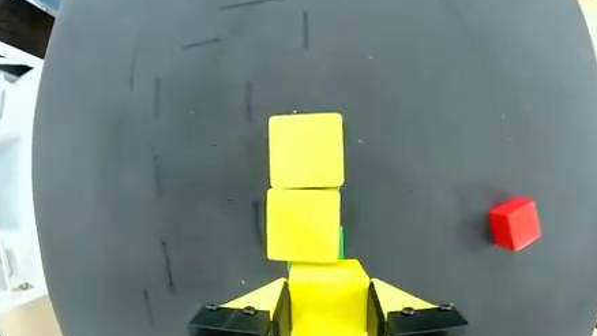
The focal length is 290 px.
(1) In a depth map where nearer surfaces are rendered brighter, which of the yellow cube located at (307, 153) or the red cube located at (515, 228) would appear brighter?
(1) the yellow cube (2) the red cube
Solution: 1
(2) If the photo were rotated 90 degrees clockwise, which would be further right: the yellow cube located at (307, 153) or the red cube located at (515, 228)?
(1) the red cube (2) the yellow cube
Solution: 2
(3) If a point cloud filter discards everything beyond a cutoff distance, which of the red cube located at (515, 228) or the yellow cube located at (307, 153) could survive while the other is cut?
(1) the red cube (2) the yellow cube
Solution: 2
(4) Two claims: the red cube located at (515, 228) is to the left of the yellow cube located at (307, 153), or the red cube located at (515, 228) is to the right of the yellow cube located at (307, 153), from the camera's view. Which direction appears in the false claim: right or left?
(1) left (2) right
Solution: 1
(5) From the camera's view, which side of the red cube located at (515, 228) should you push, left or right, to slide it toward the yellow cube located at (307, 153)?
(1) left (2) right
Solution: 2
